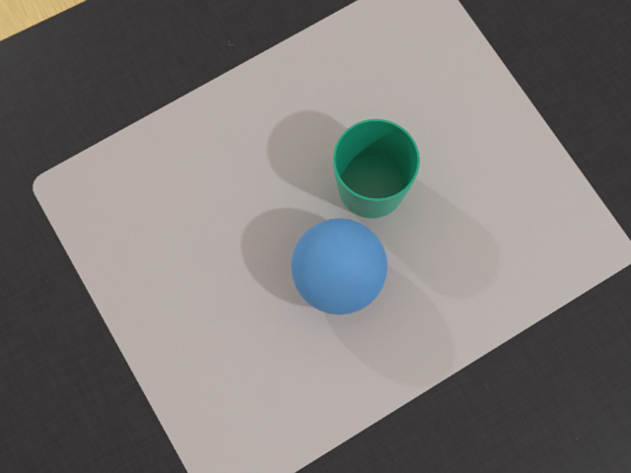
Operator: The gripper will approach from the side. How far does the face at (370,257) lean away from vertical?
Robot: 52°.
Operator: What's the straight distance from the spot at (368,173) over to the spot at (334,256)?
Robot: 4.1 inches.
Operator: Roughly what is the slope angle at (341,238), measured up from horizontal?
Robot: 21°.
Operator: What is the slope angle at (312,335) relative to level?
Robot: 0°.
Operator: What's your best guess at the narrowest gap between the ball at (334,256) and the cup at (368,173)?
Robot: 0.5 inches.
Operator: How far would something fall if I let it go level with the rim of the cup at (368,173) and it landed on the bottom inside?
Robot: 2.3 inches.
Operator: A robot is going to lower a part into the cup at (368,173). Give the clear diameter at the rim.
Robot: 2.2 inches.
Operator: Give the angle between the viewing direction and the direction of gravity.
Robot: 15°.
